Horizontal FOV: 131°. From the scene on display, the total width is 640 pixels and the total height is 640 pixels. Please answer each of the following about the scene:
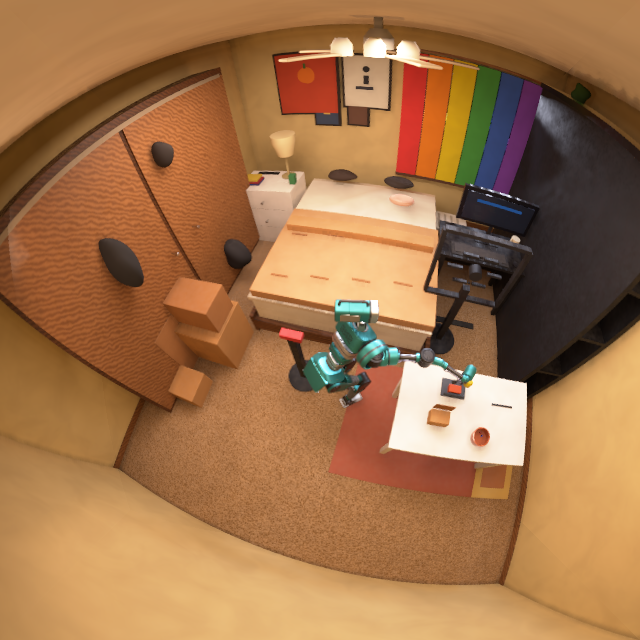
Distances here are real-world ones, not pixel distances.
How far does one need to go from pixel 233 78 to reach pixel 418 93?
2243mm

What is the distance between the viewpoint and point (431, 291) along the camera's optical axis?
2.113 m

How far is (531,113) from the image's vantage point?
1.829 metres

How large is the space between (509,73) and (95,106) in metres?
3.825

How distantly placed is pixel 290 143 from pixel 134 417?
10.993 ft

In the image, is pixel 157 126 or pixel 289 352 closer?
pixel 157 126

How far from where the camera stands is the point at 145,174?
1.568 metres

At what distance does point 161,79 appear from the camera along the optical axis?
1600mm

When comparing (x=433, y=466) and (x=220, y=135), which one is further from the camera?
(x=220, y=135)

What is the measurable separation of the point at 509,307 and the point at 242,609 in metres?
3.212

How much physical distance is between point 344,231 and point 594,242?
82.90 inches

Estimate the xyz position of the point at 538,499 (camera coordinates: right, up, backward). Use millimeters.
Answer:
(1819, -1494, -1490)

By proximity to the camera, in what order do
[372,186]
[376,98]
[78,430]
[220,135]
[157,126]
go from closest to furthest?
1. [157,126]
2. [78,430]
3. [220,135]
4. [376,98]
5. [372,186]

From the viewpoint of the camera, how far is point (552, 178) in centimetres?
160.8

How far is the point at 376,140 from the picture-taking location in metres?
2.966

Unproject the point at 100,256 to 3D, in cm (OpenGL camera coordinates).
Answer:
(-143.1, 41.4, -140.8)

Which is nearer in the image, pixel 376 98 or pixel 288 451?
pixel 288 451

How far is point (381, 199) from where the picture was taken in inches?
116.62

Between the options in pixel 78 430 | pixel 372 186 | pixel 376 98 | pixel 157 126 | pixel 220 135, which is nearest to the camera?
pixel 157 126

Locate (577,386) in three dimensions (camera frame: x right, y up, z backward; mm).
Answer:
(2028, -524, -1508)

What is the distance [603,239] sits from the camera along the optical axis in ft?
3.373

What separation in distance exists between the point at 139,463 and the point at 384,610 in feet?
8.305

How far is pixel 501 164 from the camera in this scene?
2.522 metres
